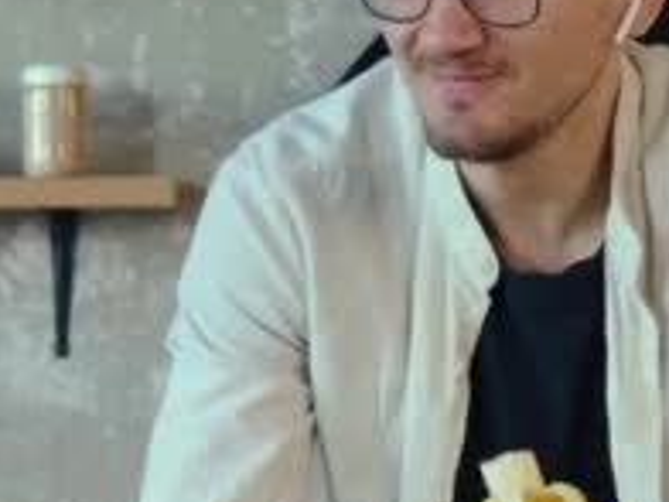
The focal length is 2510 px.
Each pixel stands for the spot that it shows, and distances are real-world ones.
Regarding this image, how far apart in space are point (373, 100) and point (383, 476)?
28 centimetres

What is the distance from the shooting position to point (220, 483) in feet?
5.39

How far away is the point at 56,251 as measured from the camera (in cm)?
313

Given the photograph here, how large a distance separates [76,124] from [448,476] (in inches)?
55.5

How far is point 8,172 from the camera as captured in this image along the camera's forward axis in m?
3.16

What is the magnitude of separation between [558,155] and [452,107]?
0.54 feet

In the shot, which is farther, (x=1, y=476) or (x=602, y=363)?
(x=1, y=476)

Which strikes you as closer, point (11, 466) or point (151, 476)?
point (151, 476)

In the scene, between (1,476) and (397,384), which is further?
(1,476)

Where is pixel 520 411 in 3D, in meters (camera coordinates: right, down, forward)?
(0.13, 0.11, 1.76)

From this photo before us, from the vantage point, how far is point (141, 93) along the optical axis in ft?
10.3

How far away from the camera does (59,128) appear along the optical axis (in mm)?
3023

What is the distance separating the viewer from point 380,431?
174cm

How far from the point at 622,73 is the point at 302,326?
31 cm

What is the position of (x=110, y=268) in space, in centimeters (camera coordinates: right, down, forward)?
(-28, 2, 315)

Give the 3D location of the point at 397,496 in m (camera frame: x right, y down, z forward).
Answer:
(0.04, 0.17, 1.73)

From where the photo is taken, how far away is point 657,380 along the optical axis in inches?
67.5

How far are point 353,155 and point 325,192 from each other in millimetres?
43

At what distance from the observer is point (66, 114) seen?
3.02 metres

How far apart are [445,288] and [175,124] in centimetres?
143

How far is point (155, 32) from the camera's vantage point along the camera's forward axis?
3.14m
